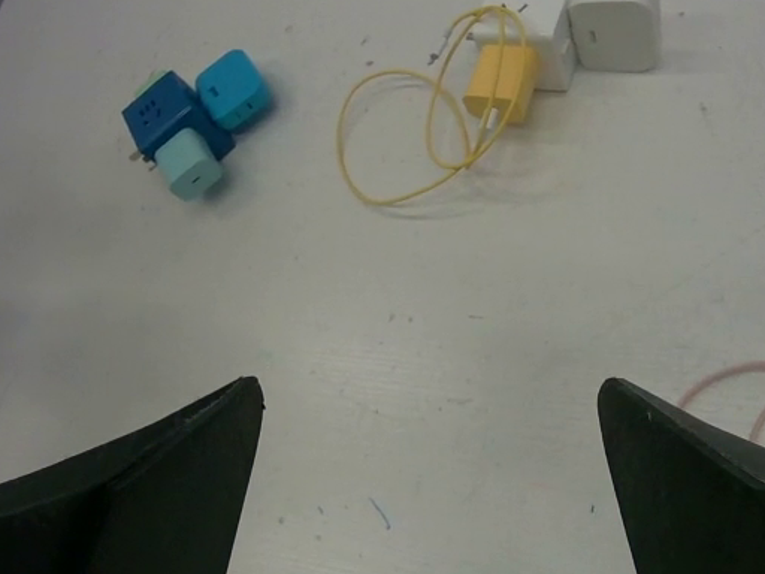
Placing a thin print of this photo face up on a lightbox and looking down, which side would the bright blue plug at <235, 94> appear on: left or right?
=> left
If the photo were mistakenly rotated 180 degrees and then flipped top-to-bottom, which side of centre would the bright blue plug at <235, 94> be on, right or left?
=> right
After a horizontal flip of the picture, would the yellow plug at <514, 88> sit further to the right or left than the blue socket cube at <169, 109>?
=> left
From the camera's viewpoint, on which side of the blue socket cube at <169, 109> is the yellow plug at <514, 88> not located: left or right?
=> left
